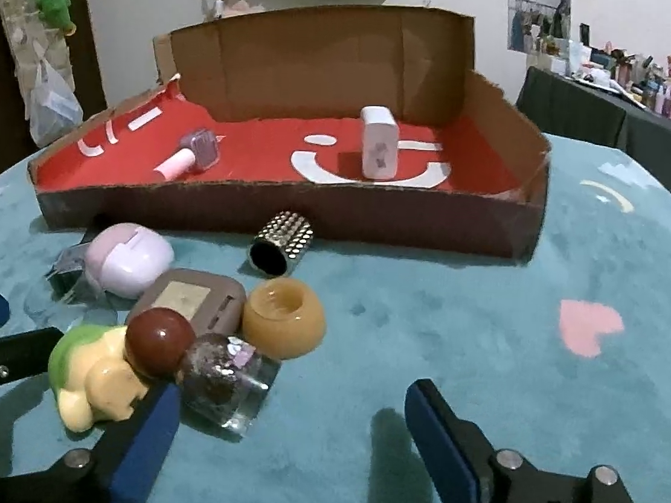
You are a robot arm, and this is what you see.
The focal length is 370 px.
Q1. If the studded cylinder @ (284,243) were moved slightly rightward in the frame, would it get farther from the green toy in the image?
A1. yes

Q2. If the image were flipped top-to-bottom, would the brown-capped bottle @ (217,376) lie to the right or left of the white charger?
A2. left

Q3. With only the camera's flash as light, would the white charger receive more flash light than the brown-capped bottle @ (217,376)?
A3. no

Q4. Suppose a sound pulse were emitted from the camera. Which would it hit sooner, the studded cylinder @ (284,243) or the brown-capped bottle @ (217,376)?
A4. the brown-capped bottle

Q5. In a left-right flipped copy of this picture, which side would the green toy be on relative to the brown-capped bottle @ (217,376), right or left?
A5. right

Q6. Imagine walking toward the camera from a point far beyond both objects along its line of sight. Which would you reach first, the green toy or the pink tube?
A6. the pink tube

